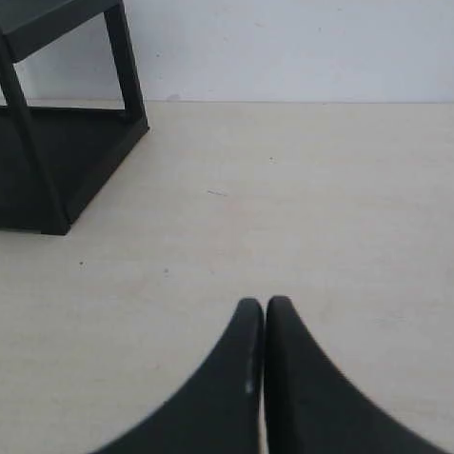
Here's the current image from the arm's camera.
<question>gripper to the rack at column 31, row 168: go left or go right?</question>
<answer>Left</answer>
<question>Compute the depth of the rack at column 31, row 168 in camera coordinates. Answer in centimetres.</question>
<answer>Around 41.2 centimeters</answer>
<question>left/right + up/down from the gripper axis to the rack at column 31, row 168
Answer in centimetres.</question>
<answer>Left by 20.1 centimeters and down by 4.2 centimeters</answer>
